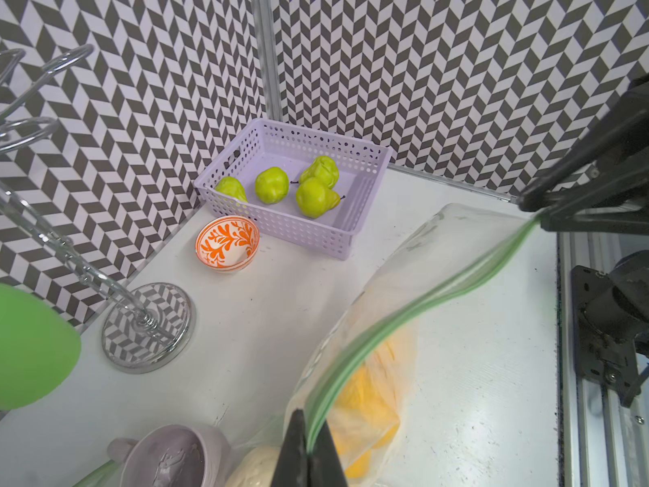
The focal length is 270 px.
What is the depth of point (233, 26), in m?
0.55
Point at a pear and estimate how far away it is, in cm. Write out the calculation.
Position in the image: (317, 198)
Edge pixels: (306, 180), (325, 212)
Size in the image = sqrt((325 - 306)^2 + (212 - 180)^2) = 37 px
True size: about 6.9 cm
Depth = focal length * true size / size in the image = 270 * 6.9 / 37 = 50.4 cm
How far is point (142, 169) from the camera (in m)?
0.49
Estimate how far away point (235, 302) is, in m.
0.47
